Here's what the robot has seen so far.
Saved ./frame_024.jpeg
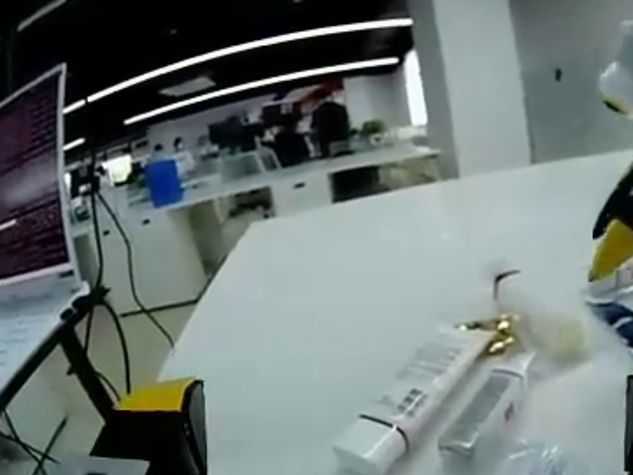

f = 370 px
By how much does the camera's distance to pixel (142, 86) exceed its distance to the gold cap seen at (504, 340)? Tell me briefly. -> Roughly 463.6 centimeters.
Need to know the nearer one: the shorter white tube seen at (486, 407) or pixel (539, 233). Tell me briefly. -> It's the shorter white tube seen at (486, 407).
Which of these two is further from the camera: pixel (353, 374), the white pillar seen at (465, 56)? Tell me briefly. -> The farther one is the white pillar seen at (465, 56).
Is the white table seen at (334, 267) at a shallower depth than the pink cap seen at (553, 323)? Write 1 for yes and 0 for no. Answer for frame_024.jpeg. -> 0
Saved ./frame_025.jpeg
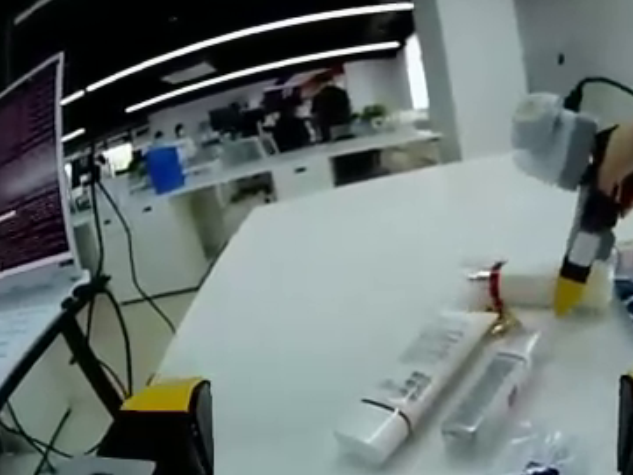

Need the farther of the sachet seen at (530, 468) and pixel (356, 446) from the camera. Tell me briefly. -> Pixel (356, 446), by depth.
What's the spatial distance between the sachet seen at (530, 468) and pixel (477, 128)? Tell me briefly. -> ~288.3 centimeters
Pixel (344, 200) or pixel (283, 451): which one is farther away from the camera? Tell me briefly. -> It would be pixel (344, 200).
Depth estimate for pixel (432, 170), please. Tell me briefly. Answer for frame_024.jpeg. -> About 271.0 centimeters from the camera.
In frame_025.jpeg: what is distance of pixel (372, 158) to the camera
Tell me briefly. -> It's about 333.8 centimeters away.
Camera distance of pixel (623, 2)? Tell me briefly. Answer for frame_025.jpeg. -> It's 161.4 centimeters away.
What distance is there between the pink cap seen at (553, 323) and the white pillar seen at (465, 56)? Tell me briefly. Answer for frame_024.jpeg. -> 274.9 centimeters
